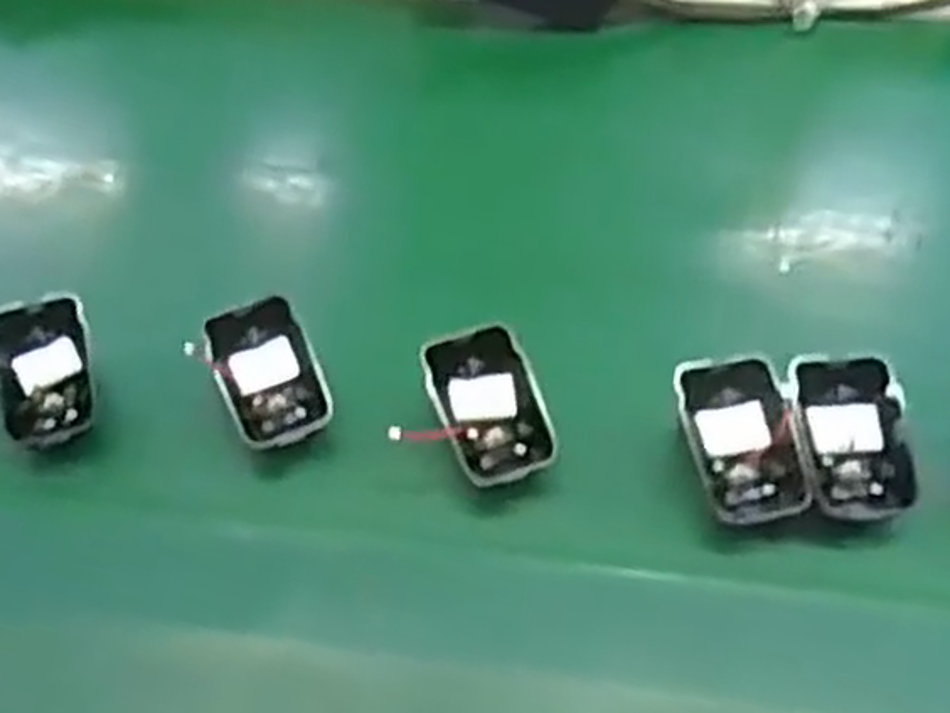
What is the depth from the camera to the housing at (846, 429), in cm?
51.3
